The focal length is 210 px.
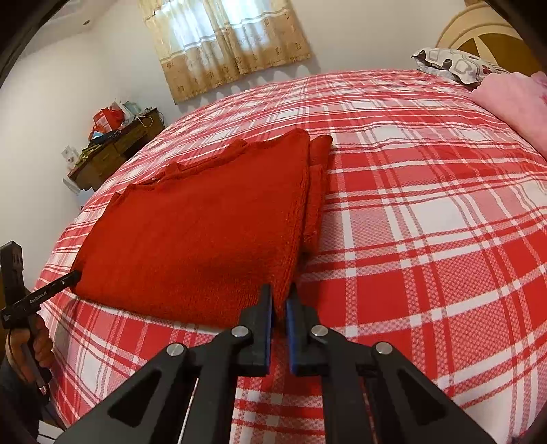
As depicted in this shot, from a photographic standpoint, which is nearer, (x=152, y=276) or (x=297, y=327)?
(x=297, y=327)

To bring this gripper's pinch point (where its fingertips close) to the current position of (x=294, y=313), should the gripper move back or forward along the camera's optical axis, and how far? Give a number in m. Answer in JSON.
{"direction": "back", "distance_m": 0.040}

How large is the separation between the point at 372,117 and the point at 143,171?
57.5 centimetres

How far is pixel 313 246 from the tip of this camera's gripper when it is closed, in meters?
0.038

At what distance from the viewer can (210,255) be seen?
150 mm

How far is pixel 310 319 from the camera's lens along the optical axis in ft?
0.282

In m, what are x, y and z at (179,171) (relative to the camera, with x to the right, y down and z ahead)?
(-0.167, -0.109, 0.326)

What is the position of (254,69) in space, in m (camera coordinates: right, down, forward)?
(-0.202, -1.568, 1.525)

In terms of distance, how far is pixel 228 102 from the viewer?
865 millimetres

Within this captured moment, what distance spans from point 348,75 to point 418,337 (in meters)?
1.039

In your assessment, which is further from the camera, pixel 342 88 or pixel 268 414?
pixel 342 88

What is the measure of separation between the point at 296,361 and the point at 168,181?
348mm

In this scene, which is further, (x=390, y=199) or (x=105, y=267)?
(x=105, y=267)

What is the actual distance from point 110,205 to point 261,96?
2.289ft

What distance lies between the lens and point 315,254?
0.481ft

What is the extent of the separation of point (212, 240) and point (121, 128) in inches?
91.27

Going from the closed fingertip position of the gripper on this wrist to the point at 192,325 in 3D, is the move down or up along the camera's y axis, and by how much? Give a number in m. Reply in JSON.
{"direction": "down", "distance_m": 0.030}

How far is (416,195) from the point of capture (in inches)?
6.14

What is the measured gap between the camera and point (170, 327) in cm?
14.0

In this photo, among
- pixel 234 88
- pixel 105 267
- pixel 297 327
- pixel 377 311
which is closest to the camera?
pixel 297 327

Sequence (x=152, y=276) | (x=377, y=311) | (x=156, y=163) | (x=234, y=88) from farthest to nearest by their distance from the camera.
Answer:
(x=234, y=88) > (x=156, y=163) > (x=152, y=276) > (x=377, y=311)

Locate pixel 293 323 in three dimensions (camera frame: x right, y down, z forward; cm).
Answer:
(0.7, 3.7, 8.3)

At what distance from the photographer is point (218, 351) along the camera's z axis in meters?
0.064

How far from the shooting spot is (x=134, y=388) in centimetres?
4.1

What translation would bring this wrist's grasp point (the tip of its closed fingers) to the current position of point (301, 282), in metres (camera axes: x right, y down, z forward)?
(0.016, -0.005, 0.007)

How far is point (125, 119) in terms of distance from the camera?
1753 mm

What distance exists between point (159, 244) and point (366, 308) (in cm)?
18.9
